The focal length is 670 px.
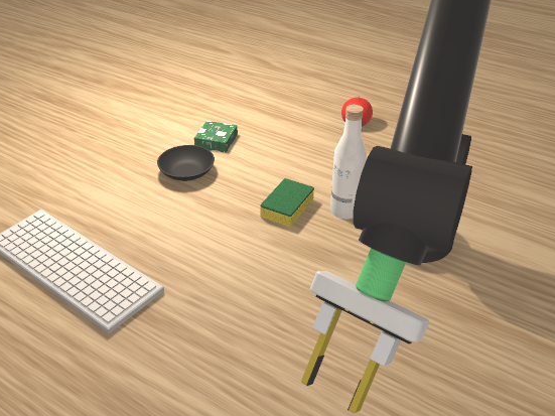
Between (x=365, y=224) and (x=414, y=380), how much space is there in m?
0.355

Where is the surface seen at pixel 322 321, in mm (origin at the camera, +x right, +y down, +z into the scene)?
(56, 141, 843)

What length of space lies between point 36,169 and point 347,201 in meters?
0.696

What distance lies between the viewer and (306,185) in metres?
1.384

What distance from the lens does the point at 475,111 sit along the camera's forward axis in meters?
1.689

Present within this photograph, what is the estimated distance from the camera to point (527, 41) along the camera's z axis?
2.004 meters

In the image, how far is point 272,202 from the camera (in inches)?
52.64

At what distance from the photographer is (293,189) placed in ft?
4.503

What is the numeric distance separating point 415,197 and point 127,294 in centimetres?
58.6

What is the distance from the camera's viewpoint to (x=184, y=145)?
1.503m

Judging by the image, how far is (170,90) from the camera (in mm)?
1776

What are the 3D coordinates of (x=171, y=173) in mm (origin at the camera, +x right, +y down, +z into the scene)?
(-231, -75, 1463)

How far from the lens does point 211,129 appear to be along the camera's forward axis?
61.63 inches

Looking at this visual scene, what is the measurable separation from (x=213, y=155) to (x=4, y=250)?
482mm

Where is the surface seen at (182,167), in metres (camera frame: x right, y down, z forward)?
(-0.210, -0.089, 1.482)

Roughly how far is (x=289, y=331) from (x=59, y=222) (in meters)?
0.523

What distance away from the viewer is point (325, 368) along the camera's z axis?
105.7cm

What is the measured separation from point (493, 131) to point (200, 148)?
0.680 meters
